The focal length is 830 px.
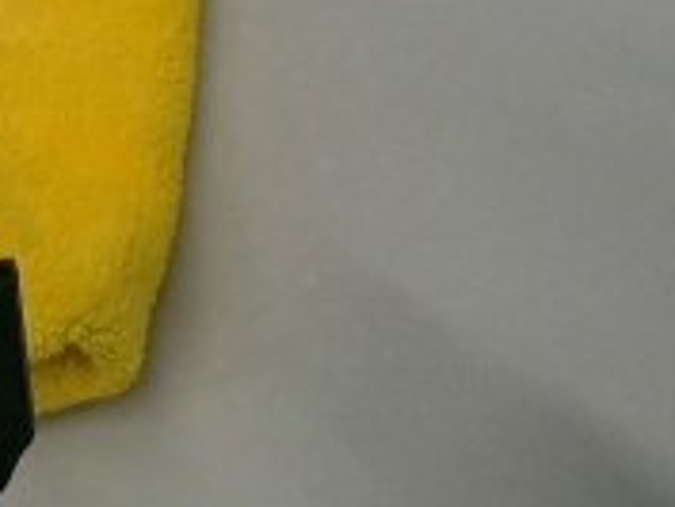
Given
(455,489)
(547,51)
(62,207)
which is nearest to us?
(455,489)

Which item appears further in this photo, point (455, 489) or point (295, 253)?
point (295, 253)

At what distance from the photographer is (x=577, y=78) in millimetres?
184

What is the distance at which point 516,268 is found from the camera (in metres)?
0.16

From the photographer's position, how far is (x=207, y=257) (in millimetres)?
177

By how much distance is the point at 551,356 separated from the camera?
0.493ft

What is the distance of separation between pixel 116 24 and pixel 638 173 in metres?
0.13

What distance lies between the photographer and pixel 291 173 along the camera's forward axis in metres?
0.18

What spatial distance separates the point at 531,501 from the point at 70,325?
0.280 ft

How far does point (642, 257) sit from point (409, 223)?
0.150 ft

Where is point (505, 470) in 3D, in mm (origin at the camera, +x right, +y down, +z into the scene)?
(28, 37, 141)

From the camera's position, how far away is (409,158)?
0.593 feet

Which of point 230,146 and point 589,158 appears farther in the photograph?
point 230,146

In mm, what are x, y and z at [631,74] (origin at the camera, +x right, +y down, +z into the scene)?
(64, -39, 181)

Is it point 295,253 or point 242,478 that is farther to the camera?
point 295,253

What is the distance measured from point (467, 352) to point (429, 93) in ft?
0.21

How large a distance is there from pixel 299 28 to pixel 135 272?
0.09 meters

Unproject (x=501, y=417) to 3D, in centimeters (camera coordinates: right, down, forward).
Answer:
(2.9, 2.9, 14.6)

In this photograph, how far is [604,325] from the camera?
0.497 feet

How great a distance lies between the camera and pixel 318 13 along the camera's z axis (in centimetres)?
21.1

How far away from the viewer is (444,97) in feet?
0.62

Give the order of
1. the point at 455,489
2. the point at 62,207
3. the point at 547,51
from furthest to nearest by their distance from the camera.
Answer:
1. the point at 547,51
2. the point at 62,207
3. the point at 455,489
